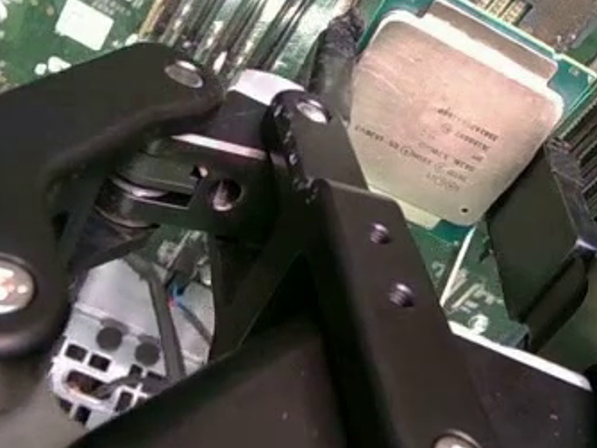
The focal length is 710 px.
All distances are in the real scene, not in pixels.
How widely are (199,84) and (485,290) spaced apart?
17.7cm

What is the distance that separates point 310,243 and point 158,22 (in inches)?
5.19

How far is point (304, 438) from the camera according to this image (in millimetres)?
68

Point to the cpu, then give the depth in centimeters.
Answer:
(453, 136), 14.2 centimeters

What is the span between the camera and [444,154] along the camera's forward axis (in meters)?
0.145

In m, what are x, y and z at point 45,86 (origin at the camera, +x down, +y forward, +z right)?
(-0.017, 0.092, -0.031)

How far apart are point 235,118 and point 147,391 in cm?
21.3

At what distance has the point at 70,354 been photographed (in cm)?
30.3

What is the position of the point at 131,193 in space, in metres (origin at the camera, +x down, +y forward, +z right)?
(-0.005, 0.104, -0.023)

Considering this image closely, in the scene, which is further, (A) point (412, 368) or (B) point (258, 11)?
(B) point (258, 11)

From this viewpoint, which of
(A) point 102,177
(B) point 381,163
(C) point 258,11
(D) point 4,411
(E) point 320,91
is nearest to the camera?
(D) point 4,411

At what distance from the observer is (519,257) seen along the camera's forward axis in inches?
5.45

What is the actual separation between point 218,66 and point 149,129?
115 millimetres

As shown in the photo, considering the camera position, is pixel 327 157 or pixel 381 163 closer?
pixel 327 157

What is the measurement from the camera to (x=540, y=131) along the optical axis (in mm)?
140

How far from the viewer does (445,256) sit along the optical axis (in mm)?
248

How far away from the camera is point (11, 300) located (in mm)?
65

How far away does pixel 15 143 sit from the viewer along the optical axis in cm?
8.1
